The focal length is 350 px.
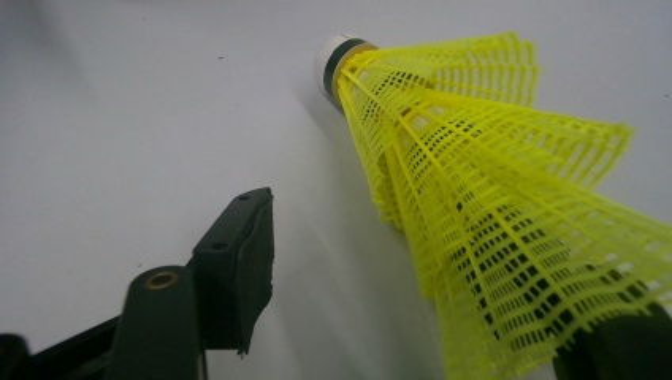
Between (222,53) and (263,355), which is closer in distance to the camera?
(263,355)

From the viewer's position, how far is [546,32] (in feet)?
0.60

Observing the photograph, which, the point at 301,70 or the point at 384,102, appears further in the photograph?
the point at 301,70

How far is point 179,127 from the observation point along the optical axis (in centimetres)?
14.4

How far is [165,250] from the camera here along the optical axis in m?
0.12

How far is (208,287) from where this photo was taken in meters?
0.06

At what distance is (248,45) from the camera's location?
17.2 centimetres

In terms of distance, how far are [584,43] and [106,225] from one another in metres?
0.24

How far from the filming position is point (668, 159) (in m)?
0.14

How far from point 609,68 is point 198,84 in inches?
7.86

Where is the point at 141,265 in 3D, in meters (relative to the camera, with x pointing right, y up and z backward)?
(-0.064, -0.025, -0.114)

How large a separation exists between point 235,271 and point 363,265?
60mm

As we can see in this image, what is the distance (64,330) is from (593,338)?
132 millimetres

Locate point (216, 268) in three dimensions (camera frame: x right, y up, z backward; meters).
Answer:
(-0.022, -0.014, -0.063)

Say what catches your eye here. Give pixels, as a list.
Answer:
- shuttlecock [477,197]

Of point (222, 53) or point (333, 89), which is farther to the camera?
point (222, 53)

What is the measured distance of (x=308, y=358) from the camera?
0.330 ft

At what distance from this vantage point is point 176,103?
151mm
